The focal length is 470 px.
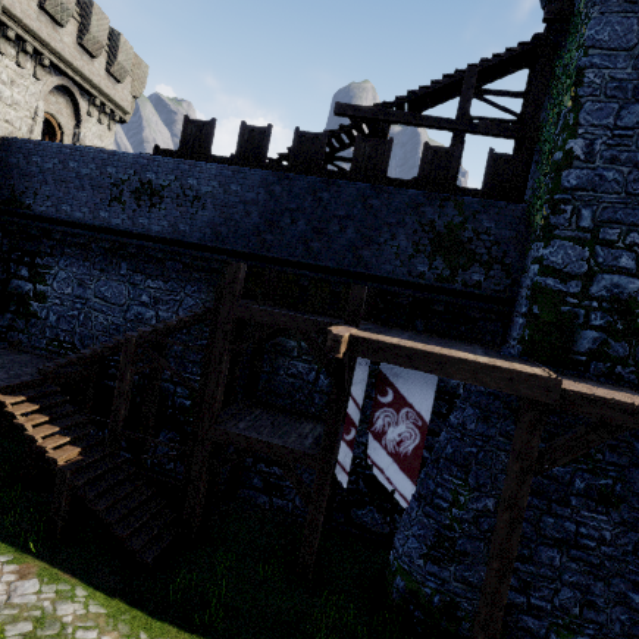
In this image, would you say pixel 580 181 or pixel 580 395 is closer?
pixel 580 395

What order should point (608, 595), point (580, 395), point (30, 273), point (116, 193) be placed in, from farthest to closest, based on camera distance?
point (30, 273) > point (116, 193) > point (608, 595) > point (580, 395)

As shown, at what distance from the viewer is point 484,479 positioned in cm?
1024

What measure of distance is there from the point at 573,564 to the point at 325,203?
10.5 m

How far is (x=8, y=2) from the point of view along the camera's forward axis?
14446 millimetres

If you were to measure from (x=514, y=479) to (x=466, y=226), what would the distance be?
718 centimetres

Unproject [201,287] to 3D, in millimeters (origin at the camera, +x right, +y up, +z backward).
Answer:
(-3891, 1102, -15251)

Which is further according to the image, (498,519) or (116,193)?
(116,193)

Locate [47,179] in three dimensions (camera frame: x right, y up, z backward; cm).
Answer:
(-943, 486, -1564)

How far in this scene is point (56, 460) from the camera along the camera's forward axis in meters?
10.7

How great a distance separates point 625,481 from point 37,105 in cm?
2211

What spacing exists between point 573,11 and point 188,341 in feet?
48.0

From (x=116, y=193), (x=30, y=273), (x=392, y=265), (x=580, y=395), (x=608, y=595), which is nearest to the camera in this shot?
(x=580, y=395)

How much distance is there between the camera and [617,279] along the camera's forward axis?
412 inches

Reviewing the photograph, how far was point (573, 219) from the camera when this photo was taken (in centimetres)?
1064

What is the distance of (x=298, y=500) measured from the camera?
49.0ft

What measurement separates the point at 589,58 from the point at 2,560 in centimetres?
1662

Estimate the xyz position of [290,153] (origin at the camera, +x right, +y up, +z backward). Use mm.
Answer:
(-976, 5406, -14931)

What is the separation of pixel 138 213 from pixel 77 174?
2.76 m

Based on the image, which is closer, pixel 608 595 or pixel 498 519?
pixel 498 519

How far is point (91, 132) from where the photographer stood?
2164cm

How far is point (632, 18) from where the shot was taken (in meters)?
10.2

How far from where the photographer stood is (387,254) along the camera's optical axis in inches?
535
